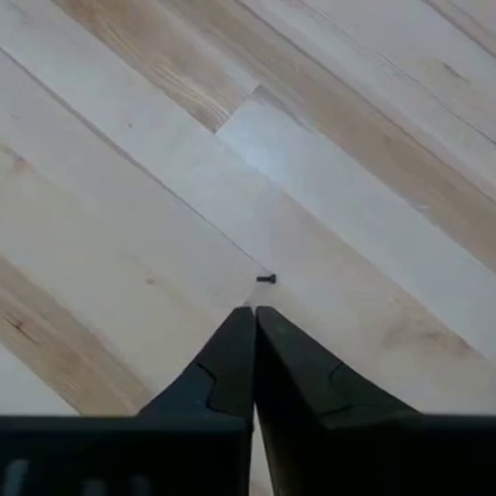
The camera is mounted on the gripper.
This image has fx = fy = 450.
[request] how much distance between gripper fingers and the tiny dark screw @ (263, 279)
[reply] around 154 mm
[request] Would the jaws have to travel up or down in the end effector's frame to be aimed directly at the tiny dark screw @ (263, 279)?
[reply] down
